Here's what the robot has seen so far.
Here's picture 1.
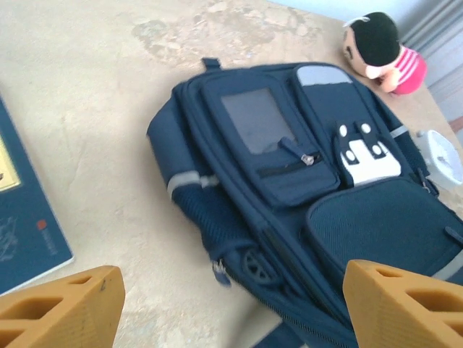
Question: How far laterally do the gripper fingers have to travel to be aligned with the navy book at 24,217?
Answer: 6.7 inches left

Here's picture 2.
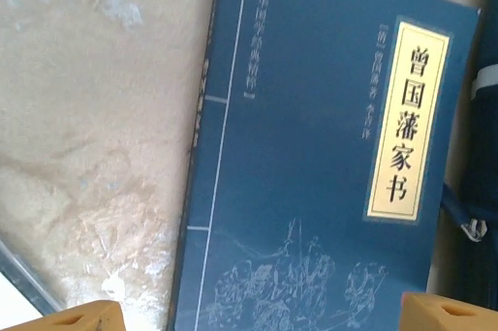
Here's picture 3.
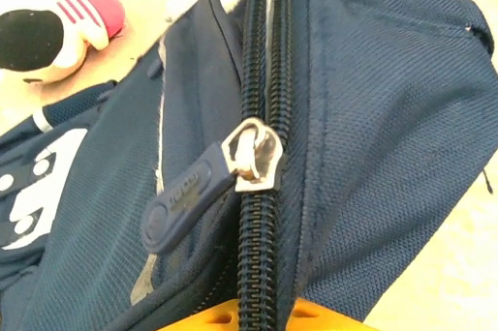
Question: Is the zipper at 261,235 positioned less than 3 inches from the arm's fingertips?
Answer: yes

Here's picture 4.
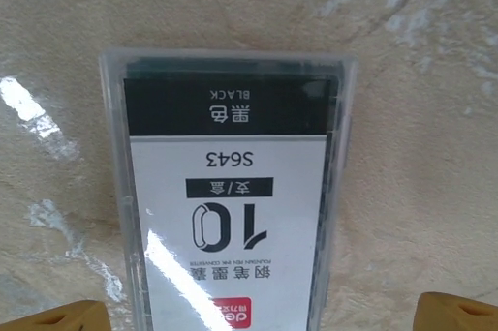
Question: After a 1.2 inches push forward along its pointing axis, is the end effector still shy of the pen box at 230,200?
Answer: no

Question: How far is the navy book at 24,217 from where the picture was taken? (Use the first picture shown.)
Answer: around 9.0 inches

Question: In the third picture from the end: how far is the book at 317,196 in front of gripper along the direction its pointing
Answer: around 3.2 inches

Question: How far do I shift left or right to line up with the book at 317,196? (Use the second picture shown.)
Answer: 1.0 inches right

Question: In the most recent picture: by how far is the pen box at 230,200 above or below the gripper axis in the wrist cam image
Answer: 1.0 inches up

